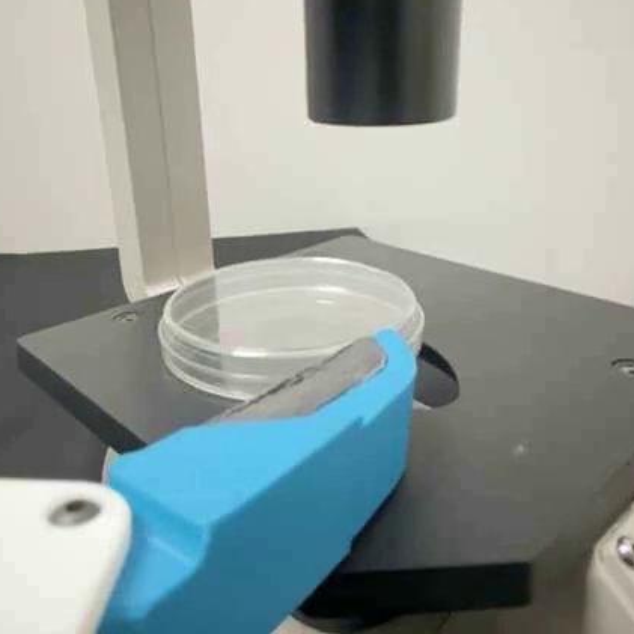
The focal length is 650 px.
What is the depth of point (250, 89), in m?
0.85
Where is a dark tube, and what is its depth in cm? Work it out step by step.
Position in the image: (381, 17)
Edges: (304, 18), (460, 18)
Size in pixels = 460 − 304 = 156 px
Actual size ≈ 4.3 cm
Distance = focal length × actual size ÷ size in pixels = 650 × 4.3 ÷ 156 = 17.9 cm
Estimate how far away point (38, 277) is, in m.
0.80
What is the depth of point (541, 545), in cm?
13.0
